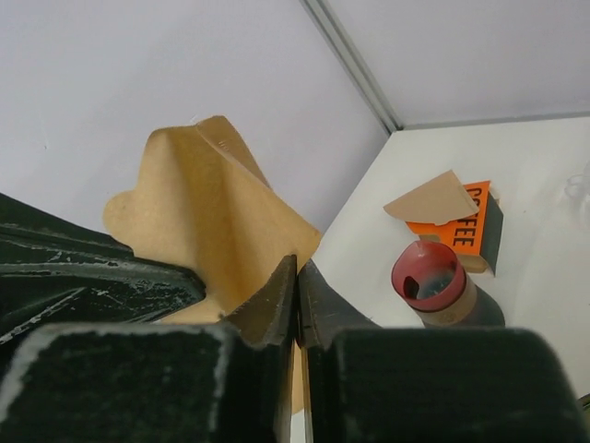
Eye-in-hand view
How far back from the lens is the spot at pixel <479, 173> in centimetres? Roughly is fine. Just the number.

58

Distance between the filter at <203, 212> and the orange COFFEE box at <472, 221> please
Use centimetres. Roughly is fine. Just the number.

42

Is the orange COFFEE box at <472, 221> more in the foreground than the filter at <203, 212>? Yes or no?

no

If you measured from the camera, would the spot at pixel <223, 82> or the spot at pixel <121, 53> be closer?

spot at pixel <121, 53>

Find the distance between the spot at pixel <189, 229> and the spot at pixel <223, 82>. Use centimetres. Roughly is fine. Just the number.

55

